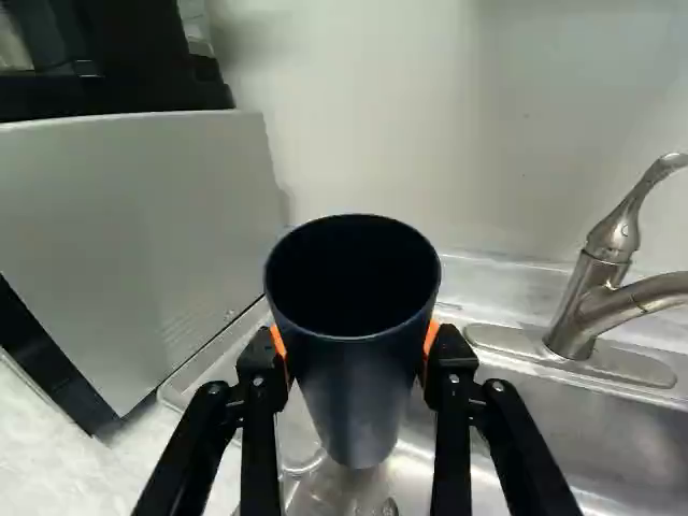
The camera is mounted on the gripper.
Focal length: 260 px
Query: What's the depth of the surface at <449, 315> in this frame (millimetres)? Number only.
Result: 447
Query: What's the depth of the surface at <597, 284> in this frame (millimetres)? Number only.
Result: 290
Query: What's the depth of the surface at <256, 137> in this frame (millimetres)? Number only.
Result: 397
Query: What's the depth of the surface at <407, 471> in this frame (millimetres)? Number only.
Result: 418
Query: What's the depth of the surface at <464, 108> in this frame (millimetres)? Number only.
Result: 358
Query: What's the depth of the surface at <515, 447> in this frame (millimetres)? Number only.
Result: 93
